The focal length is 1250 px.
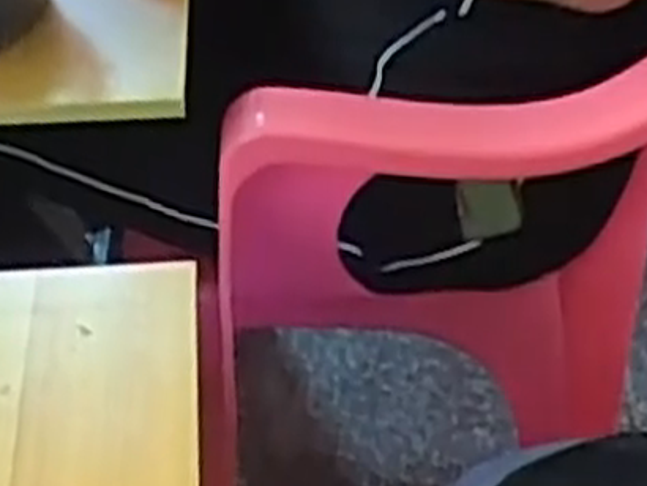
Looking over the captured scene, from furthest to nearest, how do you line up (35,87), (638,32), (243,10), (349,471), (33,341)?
(349,471) > (243,10) > (638,32) > (35,87) > (33,341)

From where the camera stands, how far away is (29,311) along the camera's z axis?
54.5 cm

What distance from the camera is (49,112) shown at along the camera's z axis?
0.67 meters

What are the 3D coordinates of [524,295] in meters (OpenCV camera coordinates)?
(0.139, 0.037, 0.884)

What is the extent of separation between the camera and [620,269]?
886 mm

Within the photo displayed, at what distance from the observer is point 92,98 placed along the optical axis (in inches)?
26.47

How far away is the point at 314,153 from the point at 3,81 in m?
0.18

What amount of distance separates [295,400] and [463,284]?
38.5 centimetres

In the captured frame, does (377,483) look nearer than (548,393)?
No

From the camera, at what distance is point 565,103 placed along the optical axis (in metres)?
0.75

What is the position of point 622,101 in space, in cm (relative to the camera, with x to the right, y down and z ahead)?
(17.1, -8.1, 73.7)

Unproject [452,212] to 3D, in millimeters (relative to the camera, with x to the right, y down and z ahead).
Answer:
(81, -19, 801)

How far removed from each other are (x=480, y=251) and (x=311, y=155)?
0.524 ft

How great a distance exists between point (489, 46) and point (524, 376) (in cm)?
28.0

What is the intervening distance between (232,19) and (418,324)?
0.27 meters

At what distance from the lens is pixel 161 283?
1.849ft

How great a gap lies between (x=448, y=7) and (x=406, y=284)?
190mm

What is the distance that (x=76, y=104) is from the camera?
67.2 cm

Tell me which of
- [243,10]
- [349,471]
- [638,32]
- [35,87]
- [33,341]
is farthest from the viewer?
[349,471]

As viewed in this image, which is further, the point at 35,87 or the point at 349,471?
the point at 349,471

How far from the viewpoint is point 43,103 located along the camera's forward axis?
66.9 centimetres

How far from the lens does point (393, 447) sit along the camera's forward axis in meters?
1.16

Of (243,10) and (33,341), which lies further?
(243,10)
